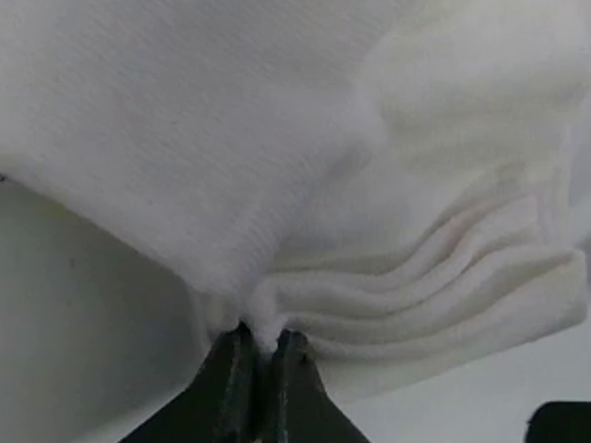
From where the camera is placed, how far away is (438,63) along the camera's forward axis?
14.4 centimetres

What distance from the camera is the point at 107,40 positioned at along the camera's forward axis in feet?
0.38

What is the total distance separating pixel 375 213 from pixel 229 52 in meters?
0.04

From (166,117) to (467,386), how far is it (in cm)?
11.6

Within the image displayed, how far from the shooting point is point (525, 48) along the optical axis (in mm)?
151

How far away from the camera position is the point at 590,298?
0.21 metres

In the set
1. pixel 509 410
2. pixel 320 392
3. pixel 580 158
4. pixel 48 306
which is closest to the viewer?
pixel 320 392

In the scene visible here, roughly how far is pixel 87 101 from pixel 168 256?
29mm

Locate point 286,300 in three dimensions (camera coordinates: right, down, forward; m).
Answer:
(-0.002, 0.015, 0.147)

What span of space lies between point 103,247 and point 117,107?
2.4cm

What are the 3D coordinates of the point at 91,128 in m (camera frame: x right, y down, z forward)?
(-0.031, -0.014, 0.118)

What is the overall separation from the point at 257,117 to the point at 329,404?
0.05 m

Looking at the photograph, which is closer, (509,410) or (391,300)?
(391,300)

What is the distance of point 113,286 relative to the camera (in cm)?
13.3

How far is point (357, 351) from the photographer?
156mm

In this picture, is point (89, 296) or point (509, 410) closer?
point (89, 296)

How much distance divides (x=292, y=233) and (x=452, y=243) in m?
0.04

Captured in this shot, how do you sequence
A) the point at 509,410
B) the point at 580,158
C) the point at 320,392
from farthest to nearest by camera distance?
the point at 509,410 > the point at 580,158 > the point at 320,392

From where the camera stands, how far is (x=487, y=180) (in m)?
0.16

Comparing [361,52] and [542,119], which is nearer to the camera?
[361,52]

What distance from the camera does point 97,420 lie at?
0.14 m

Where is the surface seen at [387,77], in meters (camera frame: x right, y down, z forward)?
(0.017, -0.026, 0.141)

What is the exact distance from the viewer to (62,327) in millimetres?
130
